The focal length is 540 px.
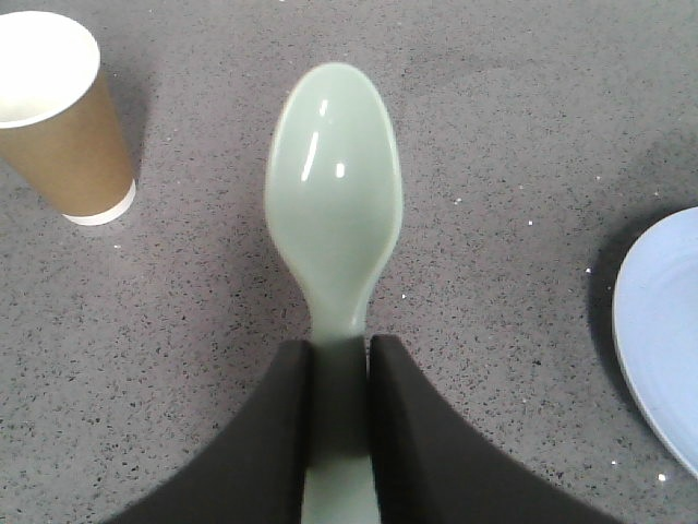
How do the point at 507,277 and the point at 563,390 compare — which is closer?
the point at 563,390

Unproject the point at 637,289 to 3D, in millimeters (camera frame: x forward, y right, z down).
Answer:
(379, 211, 37)

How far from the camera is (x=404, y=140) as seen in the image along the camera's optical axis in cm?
46.0

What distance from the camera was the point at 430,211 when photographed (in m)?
0.427

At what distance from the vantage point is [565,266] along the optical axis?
40.7 centimetres

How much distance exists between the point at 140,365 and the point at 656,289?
36.3cm

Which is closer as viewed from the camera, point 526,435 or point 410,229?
point 526,435

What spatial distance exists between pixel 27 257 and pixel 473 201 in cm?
34.0

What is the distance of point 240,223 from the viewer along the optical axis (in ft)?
1.355

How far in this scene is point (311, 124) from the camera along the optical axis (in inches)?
5.80

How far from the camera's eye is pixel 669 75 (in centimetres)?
50.9

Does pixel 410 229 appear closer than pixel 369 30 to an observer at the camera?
Yes

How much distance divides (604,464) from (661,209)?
0.699 ft

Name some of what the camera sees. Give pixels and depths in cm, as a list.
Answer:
- tall brown paper cup (60, 121): 29.8 cm
- small pale mint-green plastic spoon (333, 209): 14.0 cm

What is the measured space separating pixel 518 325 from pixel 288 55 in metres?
0.317

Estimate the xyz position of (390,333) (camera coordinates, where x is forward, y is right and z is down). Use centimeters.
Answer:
(37.6, 3.8, 6.8)

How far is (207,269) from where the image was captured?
15.45 inches

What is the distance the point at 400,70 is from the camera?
501 mm
